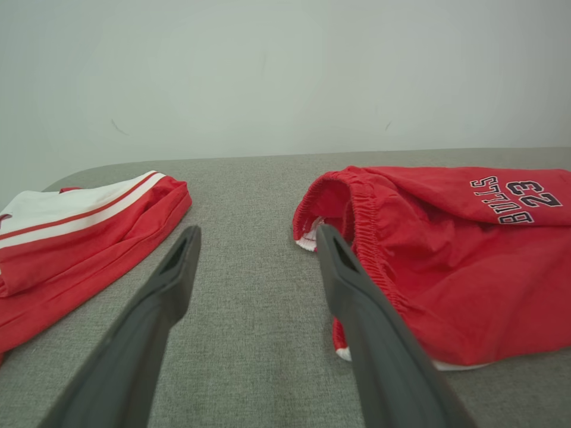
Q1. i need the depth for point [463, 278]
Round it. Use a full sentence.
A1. Point [463, 278] lies at roughly 20 centimetres from the camera.

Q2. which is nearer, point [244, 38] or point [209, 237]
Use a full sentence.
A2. The nearer to the camera, of point [244, 38] and point [209, 237], is point [209, 237].

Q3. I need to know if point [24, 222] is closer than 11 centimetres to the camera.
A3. nope

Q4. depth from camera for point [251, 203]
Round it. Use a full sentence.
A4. From the lens, point [251, 203] is about 30 centimetres away.

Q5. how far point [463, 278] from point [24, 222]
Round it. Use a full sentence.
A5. Point [24, 222] lies at a distance from point [463, 278] of about 31 centimetres.

